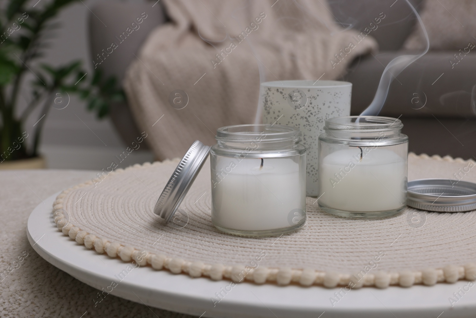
<question>Determine whether the white speckled candle holder at (306, 112) is narrower than 10 cm.</question>
<answer>yes</answer>
<question>Actual length of the silver metal lid at (181, 180), please. In centimetres, please.</question>
<answer>6 cm</answer>
<question>How about the glass candle jar at (258, 179), does it exceed 10 cm across?</question>
<answer>no</answer>
<question>The silver metal lid at (181, 180) or the white speckled candle holder at (306, 112): which one is nearer the camera?</question>
<answer>the silver metal lid</answer>
